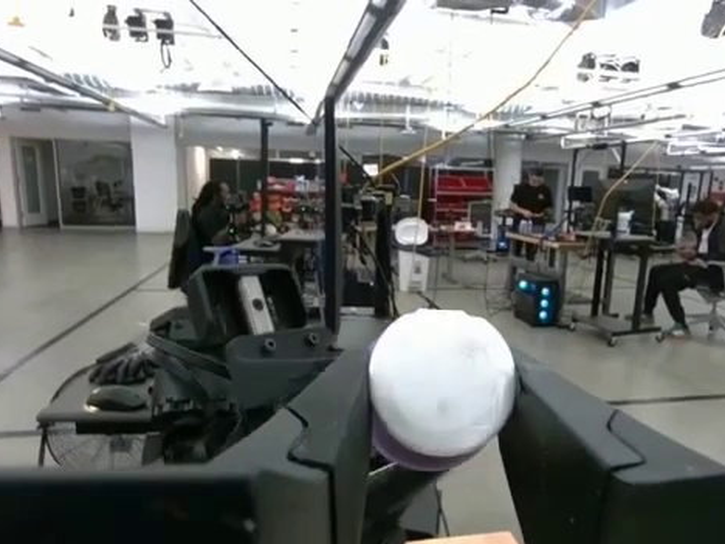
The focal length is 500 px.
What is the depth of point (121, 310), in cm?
462.3
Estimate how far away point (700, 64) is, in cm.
468.9
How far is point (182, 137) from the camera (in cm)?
573.0
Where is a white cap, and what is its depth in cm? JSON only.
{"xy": [443, 385], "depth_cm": 8.6}
